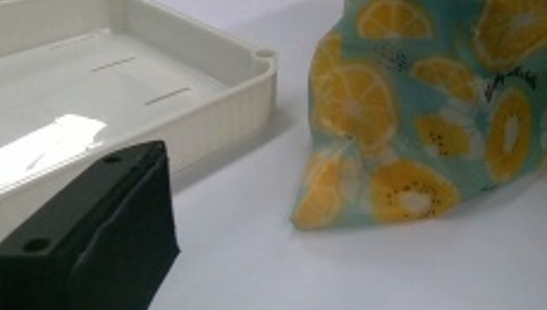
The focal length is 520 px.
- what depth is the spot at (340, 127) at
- 24.8 centimetres.
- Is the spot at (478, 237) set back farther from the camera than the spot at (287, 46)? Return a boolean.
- False
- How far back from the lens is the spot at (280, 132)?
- Depth: 32.0 centimetres.
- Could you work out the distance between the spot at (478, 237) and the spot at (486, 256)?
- They're about 1.3 centimetres apart.
